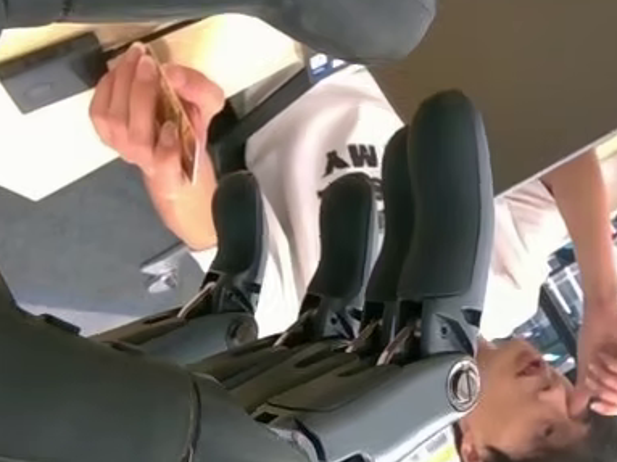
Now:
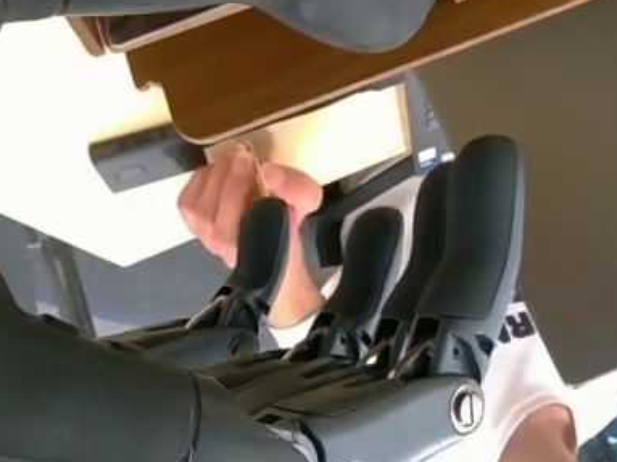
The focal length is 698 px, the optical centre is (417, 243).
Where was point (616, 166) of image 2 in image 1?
[486, 29]
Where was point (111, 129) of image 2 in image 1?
[16, 47]
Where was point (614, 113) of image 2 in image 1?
out of view
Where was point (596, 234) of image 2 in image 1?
[475, 86]
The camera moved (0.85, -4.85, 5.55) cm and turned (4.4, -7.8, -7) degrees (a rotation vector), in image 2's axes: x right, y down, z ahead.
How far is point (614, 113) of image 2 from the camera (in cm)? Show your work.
Same point in image 1: out of view, so can't triangulate
Depth ~ 38.4 cm
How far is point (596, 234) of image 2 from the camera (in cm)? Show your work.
Same point in image 1: (475, 86)
Lens distortion: small
With the camera's turn undone = (475, 86) rotated by (-4.4, 7.8, 7) degrees = (586, 153)
Parallax in y = 153 - 234 = -81 px
Pixels from centre = 153 - 243 = -90 px
Depth = (focal length * move down - pixels from centre * move ahead) / parallax = (698 * (-4.85) - (-90) * 5.55) / (-81) = (-3385.3 - (-499.5)) / (-81) = -2885.8 / (-81) = 35.6 cm
